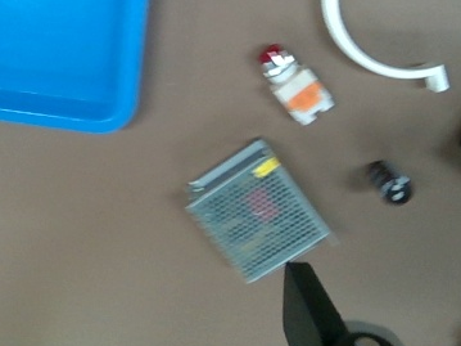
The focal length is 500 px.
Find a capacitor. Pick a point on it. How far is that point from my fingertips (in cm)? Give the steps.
Where the fingertips would meet: at (137, 289), depth ≈ 16.4 cm
Capacitor: at (388, 183), depth ≈ 47.1 cm
Forward = object depth - fingertip depth = 47.1 - 16.4 = 30.7 cm
Right of the fingertips ≈ 22.0 cm
Down from the fingertips ≈ 1.6 cm
Distance = √(forward² + right² + down²) = √(30.7² + 22.0² + 1.6²) = 37.8 cm
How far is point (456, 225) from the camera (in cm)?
53.3
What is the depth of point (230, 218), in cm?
50.2
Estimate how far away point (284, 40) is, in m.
0.489
